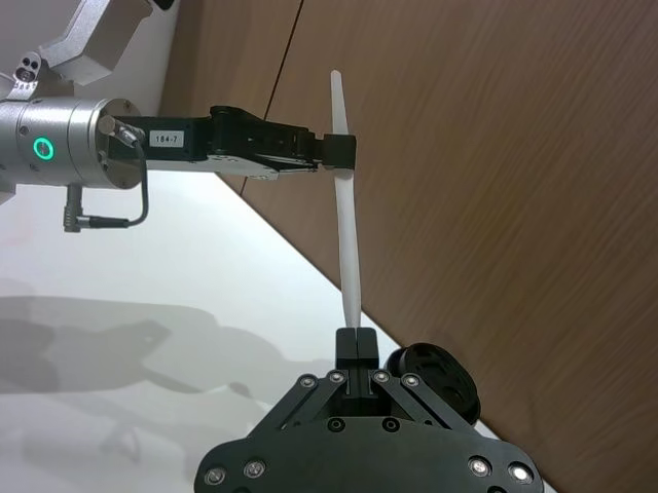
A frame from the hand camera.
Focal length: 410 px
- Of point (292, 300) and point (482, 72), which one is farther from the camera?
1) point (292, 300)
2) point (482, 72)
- 1)
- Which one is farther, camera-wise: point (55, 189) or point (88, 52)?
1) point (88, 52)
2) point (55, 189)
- 2)
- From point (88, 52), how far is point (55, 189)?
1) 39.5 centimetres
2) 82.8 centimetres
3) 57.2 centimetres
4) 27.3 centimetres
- 1)
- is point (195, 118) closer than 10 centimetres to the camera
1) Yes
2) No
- 2)
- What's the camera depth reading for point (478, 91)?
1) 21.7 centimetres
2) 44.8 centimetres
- 2)
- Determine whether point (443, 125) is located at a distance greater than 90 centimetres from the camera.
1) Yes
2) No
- 2)
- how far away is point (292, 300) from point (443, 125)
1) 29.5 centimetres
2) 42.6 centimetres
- 1)
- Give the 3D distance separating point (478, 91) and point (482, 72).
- 2.1 centimetres
